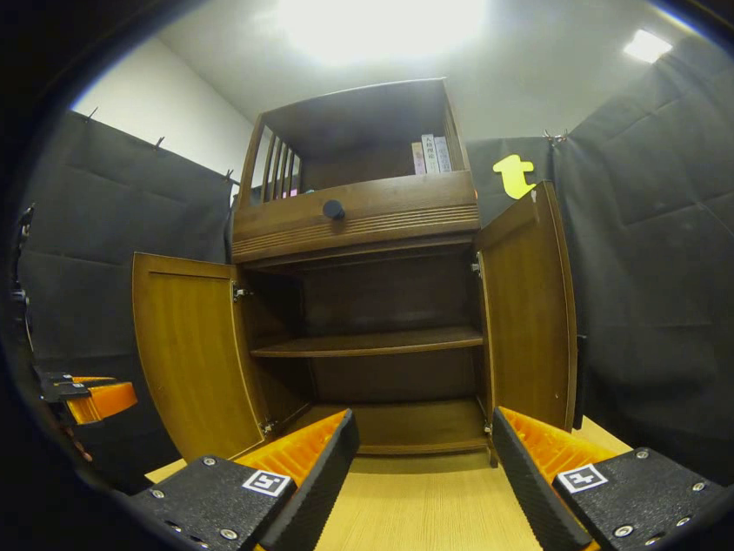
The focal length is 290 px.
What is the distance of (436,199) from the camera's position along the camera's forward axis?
489 mm

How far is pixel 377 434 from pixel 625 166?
115.8cm

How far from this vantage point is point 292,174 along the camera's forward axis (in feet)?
2.83

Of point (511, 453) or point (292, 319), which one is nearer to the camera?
point (511, 453)

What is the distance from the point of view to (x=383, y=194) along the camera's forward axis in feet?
1.67

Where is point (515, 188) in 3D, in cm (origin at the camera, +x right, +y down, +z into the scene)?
(62.1, -44.2, 103.3)

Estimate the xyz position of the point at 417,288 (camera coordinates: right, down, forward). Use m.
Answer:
(0.144, 0.042, 0.783)

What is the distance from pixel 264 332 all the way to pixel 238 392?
0.581ft

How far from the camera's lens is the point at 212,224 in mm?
1085

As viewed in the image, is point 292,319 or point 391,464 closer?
point 391,464

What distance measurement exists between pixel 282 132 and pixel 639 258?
1.15 meters

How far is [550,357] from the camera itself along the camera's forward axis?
0.24m

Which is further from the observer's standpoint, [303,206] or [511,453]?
[303,206]

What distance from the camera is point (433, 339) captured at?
53.8cm

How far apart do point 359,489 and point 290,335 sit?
0.48 metres

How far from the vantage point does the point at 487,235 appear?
41.2 cm

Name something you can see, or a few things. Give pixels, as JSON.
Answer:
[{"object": "shelf", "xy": [370, 343]}]

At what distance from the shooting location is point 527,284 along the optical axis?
29.2 centimetres
